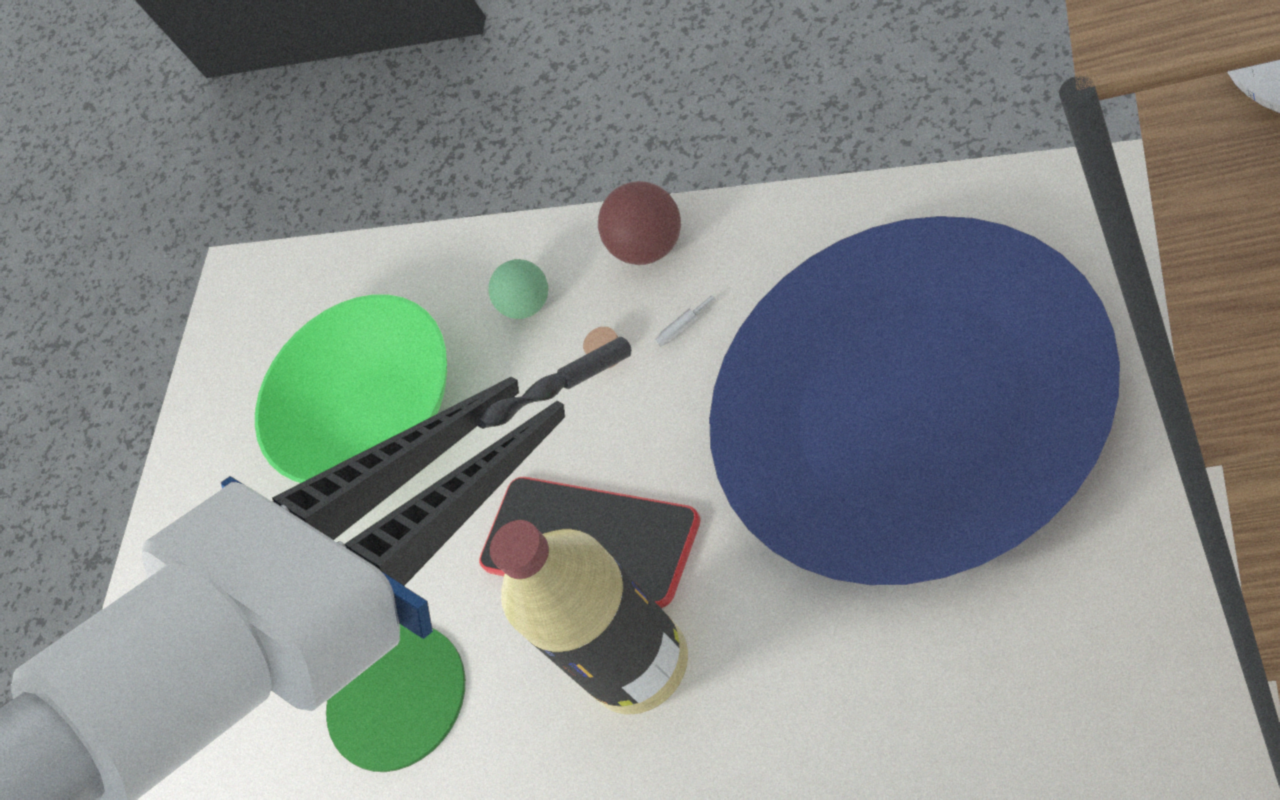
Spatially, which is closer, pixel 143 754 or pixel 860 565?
pixel 143 754

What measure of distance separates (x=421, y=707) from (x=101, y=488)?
1.43 m

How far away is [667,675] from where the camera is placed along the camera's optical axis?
110.9cm

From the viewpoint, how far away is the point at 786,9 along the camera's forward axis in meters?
2.42

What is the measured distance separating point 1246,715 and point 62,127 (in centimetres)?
236.5

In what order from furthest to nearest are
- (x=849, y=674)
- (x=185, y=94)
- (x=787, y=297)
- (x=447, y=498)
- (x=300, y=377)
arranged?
(x=185, y=94), (x=300, y=377), (x=787, y=297), (x=849, y=674), (x=447, y=498)

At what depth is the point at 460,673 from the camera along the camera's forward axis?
3.887 feet

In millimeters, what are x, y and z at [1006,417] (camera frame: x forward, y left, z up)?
(1123, -226, -11)

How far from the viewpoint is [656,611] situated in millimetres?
1096

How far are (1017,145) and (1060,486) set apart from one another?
1.18 m

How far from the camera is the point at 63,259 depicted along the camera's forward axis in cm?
274.4

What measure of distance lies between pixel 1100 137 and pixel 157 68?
2614 millimetres

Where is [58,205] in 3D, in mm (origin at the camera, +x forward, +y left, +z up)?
(2810, 896, 300)

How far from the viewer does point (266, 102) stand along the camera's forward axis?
8.990 feet

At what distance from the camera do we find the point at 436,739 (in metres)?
1.17

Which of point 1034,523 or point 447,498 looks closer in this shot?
point 447,498

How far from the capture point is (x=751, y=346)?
47.40 inches
